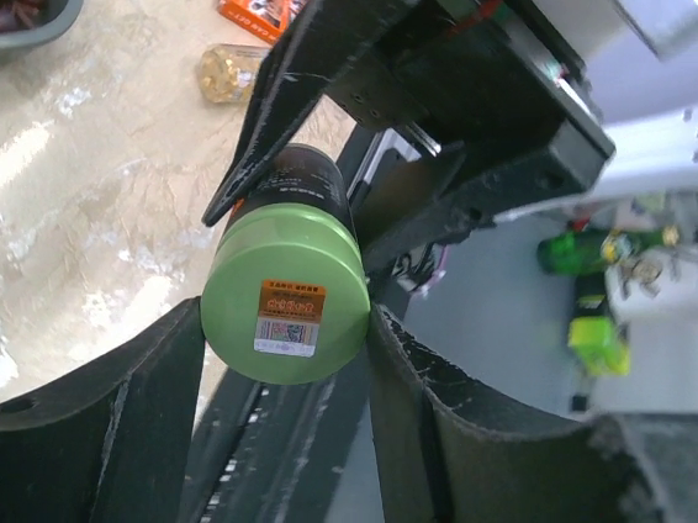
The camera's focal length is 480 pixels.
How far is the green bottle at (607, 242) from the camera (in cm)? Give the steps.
Physical size ~ 5.2 cm
Edges: (606, 230), (610, 265)
Size in the image = sqrt((610 - 606)**2 + (265 - 230)**2) = 35 px
Depth = focal length * physical size / size in the image = 480 * 5.2 / 35 = 71.3 cm
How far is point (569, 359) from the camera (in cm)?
76.8
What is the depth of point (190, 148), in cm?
42.6
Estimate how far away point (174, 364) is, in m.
0.11
